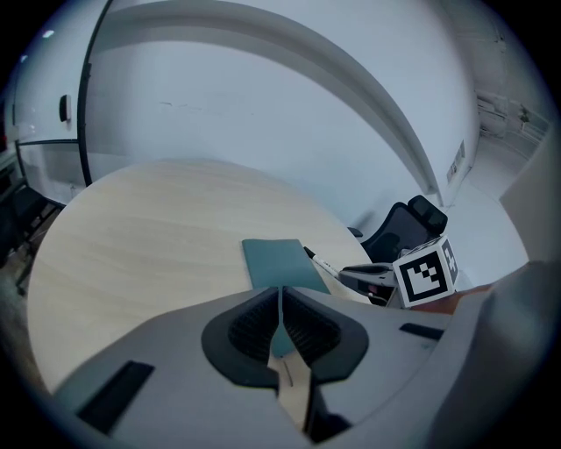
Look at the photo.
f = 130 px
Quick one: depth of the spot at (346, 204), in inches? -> 43.3
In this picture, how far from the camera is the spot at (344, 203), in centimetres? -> 107.8
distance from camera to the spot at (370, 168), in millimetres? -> 900
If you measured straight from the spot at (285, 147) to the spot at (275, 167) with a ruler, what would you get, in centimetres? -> 12.8
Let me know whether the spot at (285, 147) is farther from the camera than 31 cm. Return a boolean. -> true
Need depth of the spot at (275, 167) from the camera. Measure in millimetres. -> 771
